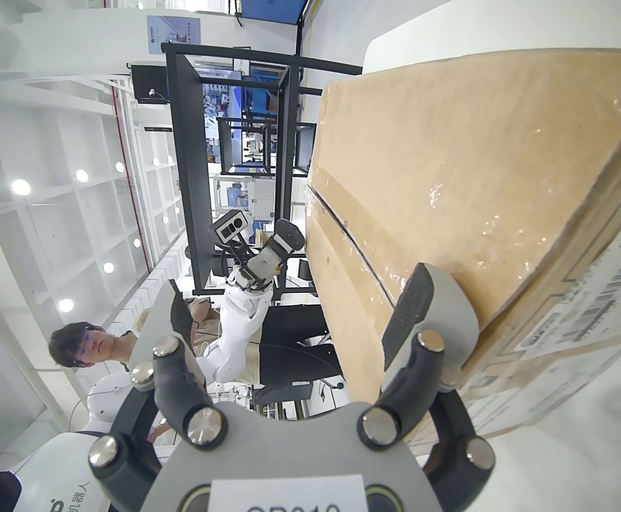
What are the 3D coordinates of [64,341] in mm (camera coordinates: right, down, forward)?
(-952, 323, 883)

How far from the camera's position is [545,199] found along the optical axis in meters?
0.061

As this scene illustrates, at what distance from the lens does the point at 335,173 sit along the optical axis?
0.230m

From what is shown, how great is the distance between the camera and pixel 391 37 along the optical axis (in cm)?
40.4

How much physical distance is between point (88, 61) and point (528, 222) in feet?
14.543

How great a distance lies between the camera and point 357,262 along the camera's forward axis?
18.6 centimetres

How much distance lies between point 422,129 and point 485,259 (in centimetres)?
7.0

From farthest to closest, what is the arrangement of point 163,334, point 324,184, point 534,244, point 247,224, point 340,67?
point 340,67 > point 247,224 > point 324,184 > point 163,334 > point 534,244

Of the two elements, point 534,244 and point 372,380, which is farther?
point 372,380

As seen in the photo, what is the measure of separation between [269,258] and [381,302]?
0.917ft

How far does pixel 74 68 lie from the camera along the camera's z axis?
2.552 meters

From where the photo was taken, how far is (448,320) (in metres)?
0.076

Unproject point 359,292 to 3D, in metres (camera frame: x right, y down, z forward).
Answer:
(0.044, 0.027, 0.185)

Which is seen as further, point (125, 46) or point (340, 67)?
point (125, 46)

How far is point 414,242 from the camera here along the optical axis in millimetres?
119

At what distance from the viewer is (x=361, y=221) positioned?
0.177 metres

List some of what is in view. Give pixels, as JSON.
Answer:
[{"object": "barcode label", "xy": [573, 311]}]

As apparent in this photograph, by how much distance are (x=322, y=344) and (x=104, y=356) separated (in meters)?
0.911
